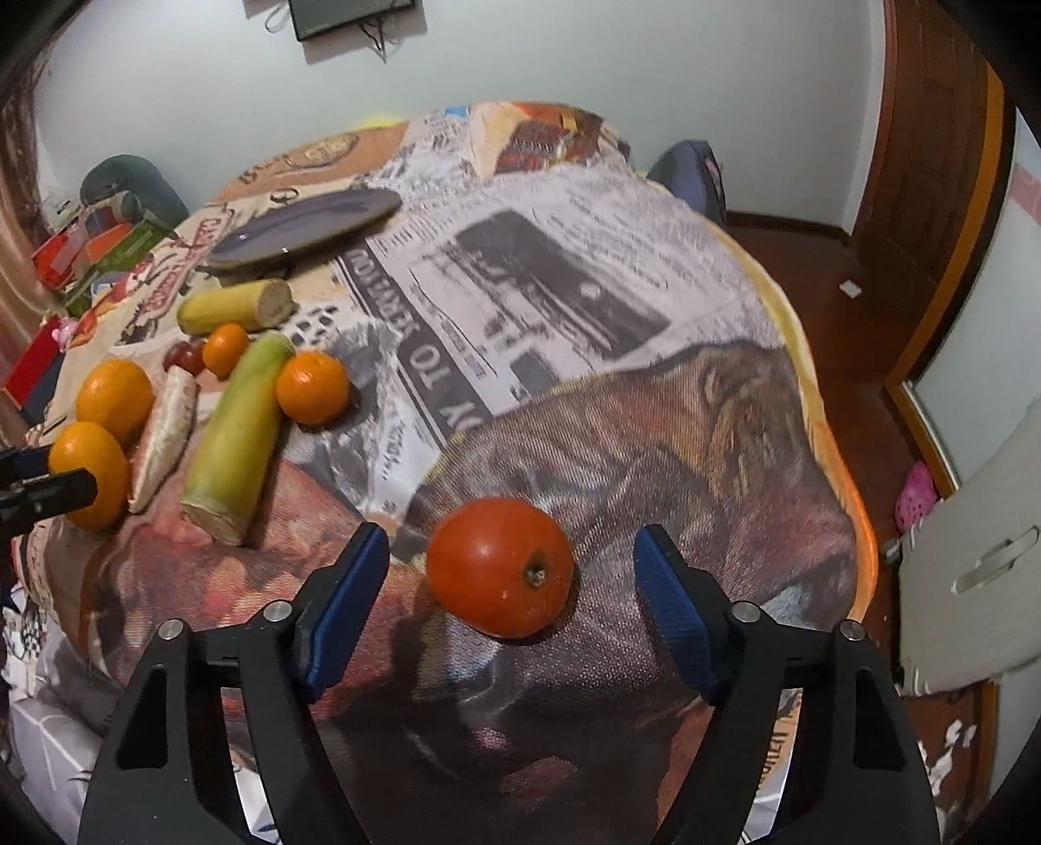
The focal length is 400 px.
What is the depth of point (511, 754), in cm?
10.5
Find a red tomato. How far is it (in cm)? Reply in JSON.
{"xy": [500, 566], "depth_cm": 11.4}
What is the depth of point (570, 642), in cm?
12.6
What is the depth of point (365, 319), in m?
0.23
